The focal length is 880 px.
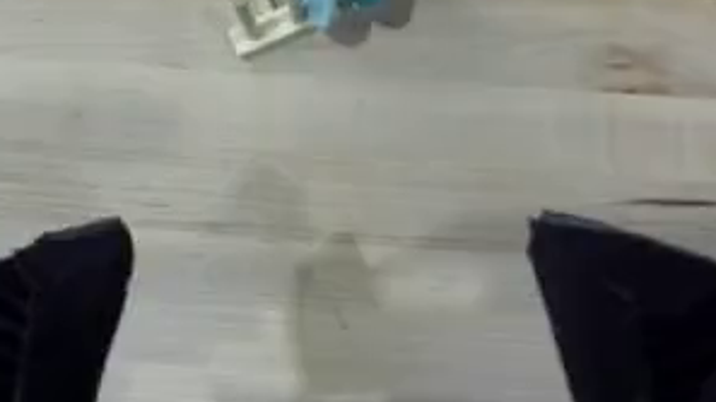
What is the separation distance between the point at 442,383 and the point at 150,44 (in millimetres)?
244

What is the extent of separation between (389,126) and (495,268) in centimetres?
9.5

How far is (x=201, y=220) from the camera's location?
478mm

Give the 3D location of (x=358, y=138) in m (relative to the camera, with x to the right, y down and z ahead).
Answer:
(0.000, -0.034, 0.481)

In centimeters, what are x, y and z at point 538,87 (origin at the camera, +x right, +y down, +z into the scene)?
(9.8, -6.2, 48.4)

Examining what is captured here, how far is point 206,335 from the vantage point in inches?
18.61

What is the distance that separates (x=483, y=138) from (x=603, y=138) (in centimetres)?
6.5

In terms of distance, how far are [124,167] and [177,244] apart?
0.05 metres

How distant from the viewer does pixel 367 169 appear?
0.48m

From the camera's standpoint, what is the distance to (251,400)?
0.47 metres

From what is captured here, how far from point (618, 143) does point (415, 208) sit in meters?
0.12

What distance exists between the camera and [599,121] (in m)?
0.48

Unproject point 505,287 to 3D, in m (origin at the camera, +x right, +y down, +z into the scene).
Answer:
(0.078, 0.046, 0.474)

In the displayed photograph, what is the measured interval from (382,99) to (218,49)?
0.10m

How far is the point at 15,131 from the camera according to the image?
0.48m

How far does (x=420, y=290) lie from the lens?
474mm

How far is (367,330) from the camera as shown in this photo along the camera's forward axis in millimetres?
473

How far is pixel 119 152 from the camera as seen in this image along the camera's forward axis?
1.579 ft
